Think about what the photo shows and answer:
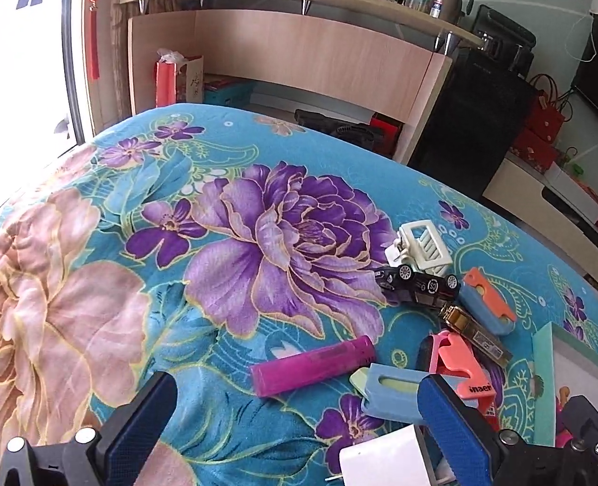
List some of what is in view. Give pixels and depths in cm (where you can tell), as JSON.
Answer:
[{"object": "black toy car", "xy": [420, 282], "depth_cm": 20.3}, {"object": "tray", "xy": [543, 381]}, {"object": "white charger", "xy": [387, 473], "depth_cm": 10.0}, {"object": "floral cloth", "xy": [101, 287], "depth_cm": 17.4}, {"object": "magenta lighter", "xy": [314, 366], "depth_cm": 16.1}]

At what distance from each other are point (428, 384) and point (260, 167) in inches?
10.91

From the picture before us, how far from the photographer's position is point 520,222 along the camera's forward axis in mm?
1245

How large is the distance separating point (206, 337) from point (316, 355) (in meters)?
0.070

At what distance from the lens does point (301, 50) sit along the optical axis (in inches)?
46.87

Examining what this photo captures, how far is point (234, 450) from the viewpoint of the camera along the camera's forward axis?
0.403 feet

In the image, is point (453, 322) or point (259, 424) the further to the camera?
point (453, 322)

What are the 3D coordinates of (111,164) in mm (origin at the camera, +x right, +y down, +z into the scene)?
(-213, -99, 275)

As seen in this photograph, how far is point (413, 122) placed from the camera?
99.5 centimetres

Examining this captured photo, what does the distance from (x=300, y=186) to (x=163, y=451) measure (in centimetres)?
26.6

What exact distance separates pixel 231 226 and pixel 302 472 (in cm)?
19.3

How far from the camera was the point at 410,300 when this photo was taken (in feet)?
0.682

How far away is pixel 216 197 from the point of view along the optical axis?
26.5 centimetres

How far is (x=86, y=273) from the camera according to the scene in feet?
0.580

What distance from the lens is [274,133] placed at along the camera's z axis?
384 millimetres

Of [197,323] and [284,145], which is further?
[284,145]

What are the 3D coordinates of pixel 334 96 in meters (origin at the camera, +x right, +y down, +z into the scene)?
(0.176, -0.739, 1.307)

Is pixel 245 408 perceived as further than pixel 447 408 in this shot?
Yes
